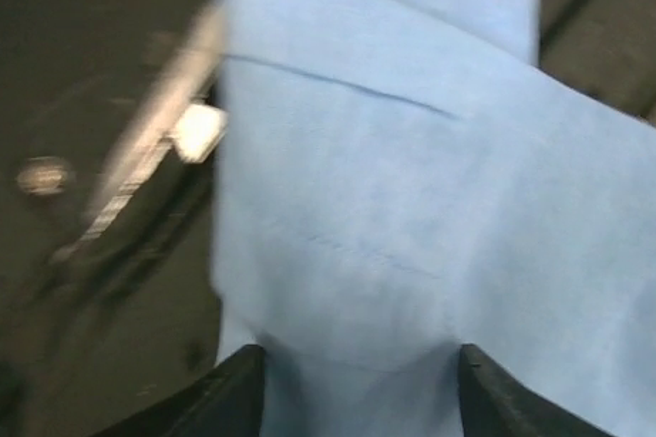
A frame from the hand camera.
[INFO] the blue cloth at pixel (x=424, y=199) side-to-side offset from the gripper axis: 0.017 metres right
[INFO] the blue cloth along-axis offset from the fingertips: 0.028 metres
